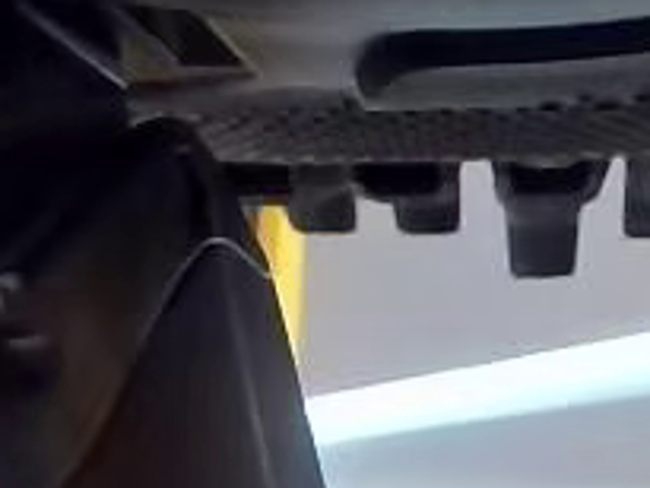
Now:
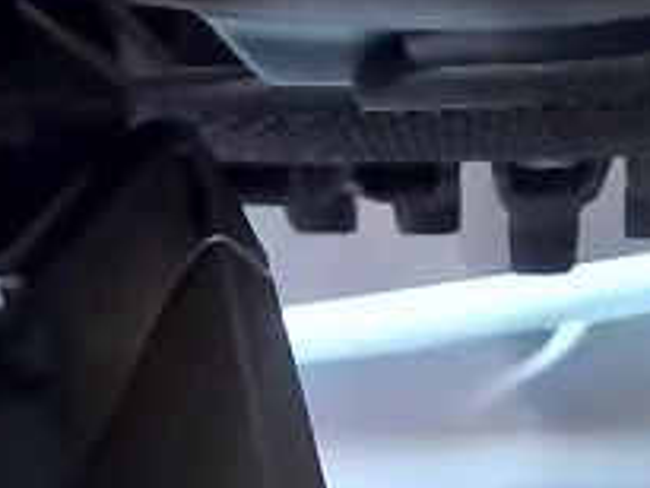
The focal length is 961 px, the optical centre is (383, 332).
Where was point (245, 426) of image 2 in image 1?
on the gripper
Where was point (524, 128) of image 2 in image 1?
on the gripper
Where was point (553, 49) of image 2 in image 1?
on the gripper
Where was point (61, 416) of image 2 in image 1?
on the gripper
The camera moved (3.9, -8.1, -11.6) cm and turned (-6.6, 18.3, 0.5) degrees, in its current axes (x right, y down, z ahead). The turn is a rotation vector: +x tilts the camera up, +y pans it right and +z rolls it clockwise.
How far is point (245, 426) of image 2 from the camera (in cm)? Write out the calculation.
Same point in image 1: it moves with the camera, so can't triangulate
Depth ≈ 7.0 cm
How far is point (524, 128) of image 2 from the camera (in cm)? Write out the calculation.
Same point in image 1: it moves with the camera, so can't triangulate
Depth ≈ 8.2 cm
